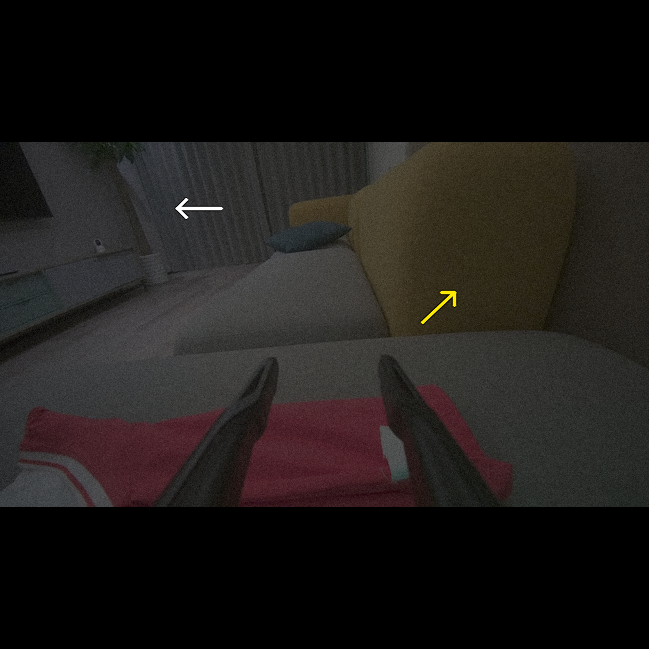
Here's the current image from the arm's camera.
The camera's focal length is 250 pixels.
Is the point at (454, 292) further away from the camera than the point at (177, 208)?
No.
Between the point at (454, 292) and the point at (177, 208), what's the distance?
4.161 m.
